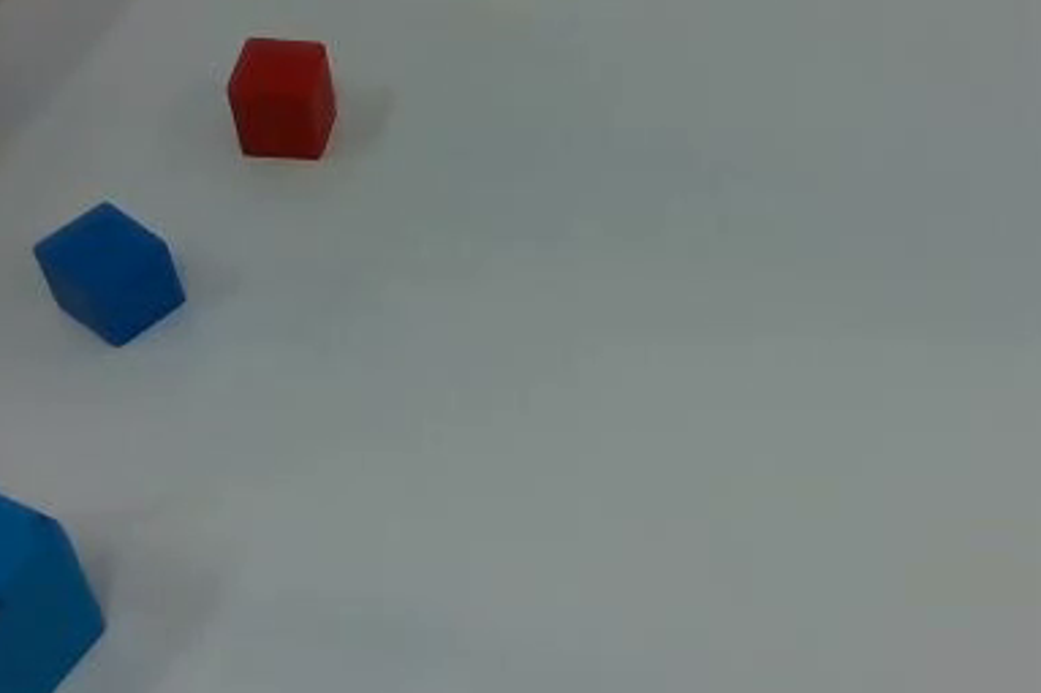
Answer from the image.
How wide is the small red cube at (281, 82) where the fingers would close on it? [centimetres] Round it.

4 cm

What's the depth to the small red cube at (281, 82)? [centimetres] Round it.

57 cm

